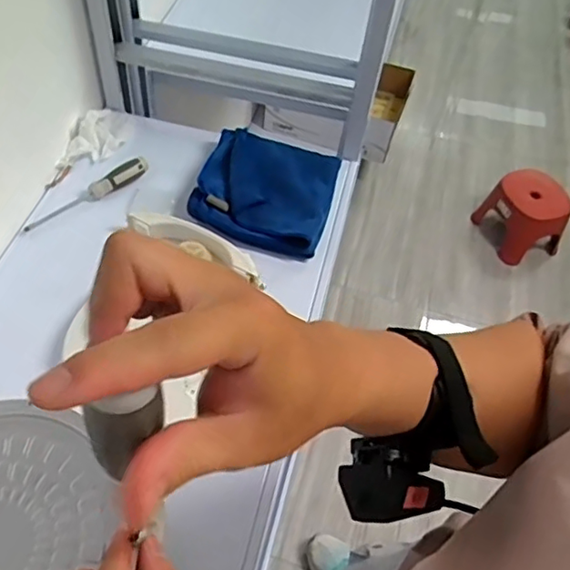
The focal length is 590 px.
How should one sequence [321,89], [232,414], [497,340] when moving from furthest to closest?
[321,89] > [497,340] > [232,414]

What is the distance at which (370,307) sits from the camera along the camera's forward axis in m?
1.928

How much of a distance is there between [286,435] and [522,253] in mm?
1994

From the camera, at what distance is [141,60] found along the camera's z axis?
88.0 cm

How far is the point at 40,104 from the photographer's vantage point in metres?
0.775

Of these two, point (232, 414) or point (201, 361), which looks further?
point (232, 414)

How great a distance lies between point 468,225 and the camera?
7.101 ft

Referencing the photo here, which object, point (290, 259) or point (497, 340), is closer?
point (497, 340)

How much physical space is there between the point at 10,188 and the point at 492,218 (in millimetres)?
1662

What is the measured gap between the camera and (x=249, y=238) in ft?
2.480

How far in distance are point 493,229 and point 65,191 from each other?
1.641 metres

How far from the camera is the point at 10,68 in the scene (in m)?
0.719

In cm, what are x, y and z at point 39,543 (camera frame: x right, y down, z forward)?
(-15.6, 16.4, 37.5)

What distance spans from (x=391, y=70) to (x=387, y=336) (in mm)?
1972

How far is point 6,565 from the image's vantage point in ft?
1.196

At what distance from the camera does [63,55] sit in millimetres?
773

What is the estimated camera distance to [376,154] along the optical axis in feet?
6.863

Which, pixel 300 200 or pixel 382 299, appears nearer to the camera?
pixel 300 200

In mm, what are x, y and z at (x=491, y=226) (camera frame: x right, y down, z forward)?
(703, -204, 2073)

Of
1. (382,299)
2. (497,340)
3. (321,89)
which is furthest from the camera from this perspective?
(382,299)

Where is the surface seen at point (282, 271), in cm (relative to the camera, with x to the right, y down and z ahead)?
(-0.4, -1.8, 75.9)

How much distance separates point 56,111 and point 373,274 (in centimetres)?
156.6

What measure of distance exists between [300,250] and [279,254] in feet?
0.090
